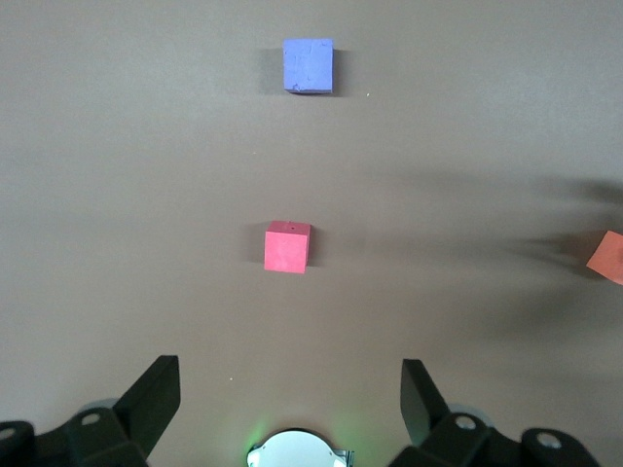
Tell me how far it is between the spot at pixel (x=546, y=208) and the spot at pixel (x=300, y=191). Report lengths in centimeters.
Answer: about 37.1 centimeters
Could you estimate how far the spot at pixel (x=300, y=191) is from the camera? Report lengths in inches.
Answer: about 22.5 inches
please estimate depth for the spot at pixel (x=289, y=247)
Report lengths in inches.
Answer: about 21.2 inches
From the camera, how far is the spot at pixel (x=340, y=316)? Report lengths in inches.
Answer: about 24.9 inches
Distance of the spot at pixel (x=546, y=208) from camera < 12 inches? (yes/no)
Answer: no
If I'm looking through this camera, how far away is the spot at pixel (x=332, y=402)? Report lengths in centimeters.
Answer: about 68.4 centimeters
